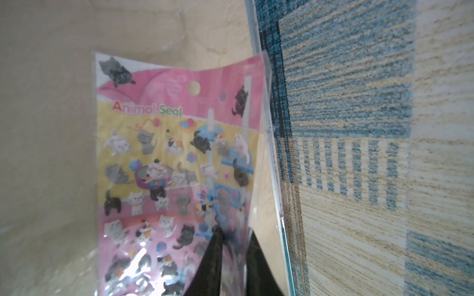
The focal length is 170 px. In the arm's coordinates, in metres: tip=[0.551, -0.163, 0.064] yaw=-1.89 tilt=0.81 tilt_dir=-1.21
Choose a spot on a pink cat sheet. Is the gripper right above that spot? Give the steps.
Pink cat sheet: at (170, 110)
Where the gripper would land: (201, 218)
Gap right in the picture ≈ -0.028 m
Gap up in the picture ≈ 0.071 m
Picture right, in the arm's axes = (cos(yaw), sin(yaw)) = (cos(-1.89), sin(-1.89)) = (-0.314, -0.949)
Picture up, in the arm's axes = (-sin(yaw), cos(yaw)) = (0.949, -0.314)
Move = gap right × picture right + gap up × picture up = -0.028 × (-0.314, -0.949) + 0.071 × (0.949, -0.314) = (0.076, 0.004) m
Target = tip + move = (0.551, -0.163) + (0.076, 0.004) = (0.627, -0.159) m
Distance to move = √(0.076² + 0.004²) = 0.076 m
Lined up (within 0.02 m)? 0.076 ≥ 0.02, so no
